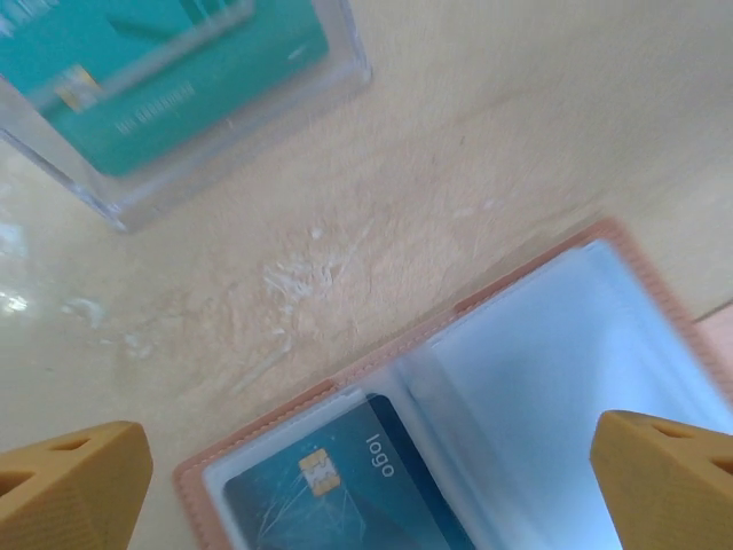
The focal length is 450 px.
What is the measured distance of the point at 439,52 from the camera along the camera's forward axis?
0.159 m

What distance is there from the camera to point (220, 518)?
12.6 cm

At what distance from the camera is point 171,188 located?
0.156 meters

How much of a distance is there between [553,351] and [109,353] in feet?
0.465

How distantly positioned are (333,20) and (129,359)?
0.140m

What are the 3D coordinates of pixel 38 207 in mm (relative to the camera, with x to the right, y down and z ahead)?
(-118, -23, 160)

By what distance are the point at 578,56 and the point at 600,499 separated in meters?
0.141

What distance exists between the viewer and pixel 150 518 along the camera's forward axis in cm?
13.8

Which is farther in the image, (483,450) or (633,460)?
(483,450)

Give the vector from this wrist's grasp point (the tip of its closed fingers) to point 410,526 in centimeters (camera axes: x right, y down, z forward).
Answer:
(1.2, 3.5, 2.7)

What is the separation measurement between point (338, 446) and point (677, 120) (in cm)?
15.1

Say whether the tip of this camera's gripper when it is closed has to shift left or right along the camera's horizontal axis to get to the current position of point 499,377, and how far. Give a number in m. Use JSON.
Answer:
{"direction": "right", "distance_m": 0.039}

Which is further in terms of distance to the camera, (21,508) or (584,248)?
(584,248)

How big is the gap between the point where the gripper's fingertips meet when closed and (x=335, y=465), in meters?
0.038

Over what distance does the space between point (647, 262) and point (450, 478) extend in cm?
9.0

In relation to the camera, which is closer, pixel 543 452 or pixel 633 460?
pixel 633 460

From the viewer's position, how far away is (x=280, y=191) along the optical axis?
0.505ft

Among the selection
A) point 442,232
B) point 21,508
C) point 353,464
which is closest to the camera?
point 21,508

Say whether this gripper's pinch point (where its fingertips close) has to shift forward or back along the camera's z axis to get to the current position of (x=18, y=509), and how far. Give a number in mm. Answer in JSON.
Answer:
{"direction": "back", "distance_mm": 32}

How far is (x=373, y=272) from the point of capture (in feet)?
0.479

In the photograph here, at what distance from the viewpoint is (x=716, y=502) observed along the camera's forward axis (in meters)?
0.063

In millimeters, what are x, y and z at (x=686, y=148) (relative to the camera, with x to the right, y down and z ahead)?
(107, -41, 145)

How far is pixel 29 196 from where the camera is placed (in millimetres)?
162

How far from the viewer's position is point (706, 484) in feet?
0.211

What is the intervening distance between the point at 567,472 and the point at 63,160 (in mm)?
197

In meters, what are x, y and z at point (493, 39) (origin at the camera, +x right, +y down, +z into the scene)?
(0.047, -0.083, 0.158)

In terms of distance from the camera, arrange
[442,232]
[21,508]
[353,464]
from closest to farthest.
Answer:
[21,508] < [353,464] < [442,232]
